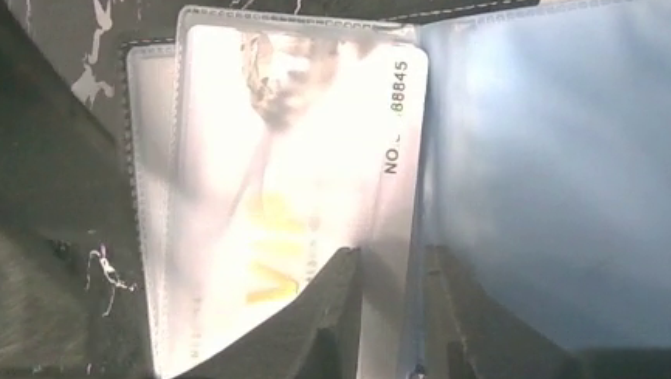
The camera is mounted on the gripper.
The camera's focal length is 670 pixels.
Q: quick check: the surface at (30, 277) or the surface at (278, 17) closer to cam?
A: The surface at (30, 277)
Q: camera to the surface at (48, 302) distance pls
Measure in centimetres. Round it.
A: Roughly 12cm
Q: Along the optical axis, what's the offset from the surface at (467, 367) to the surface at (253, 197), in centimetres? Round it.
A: Roughly 8cm
